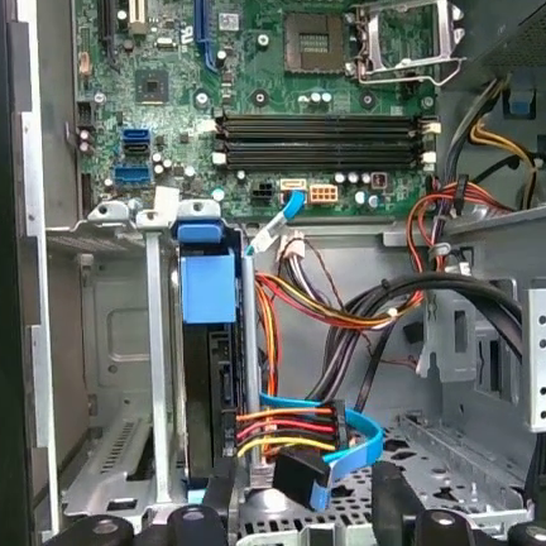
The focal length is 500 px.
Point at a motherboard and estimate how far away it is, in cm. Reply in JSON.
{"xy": [220, 92], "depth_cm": 33.9}
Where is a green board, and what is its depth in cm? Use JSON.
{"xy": [158, 71], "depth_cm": 33.4}
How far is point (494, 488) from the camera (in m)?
0.24
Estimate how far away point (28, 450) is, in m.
0.18
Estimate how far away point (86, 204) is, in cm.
33.1
